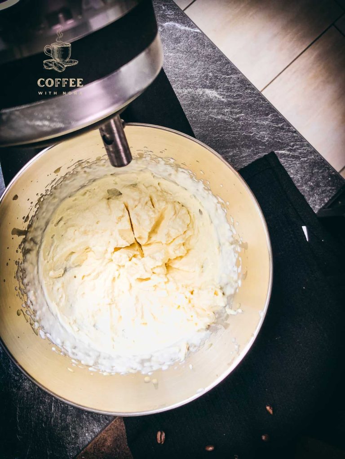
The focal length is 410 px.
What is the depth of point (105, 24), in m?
0.260
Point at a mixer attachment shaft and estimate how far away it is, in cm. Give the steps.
Pixel: (116, 142)
Endpoints: (110, 119), (121, 166)
Apparent span = √((121 - 110)² + (166 - 119)²) = 48 px
Real span ≈ 4.0 cm
Distance = focal length · real span / apparent span = 410 · 4.0 / 48 = 34.2 cm
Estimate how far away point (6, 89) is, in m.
0.260
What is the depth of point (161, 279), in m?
0.491
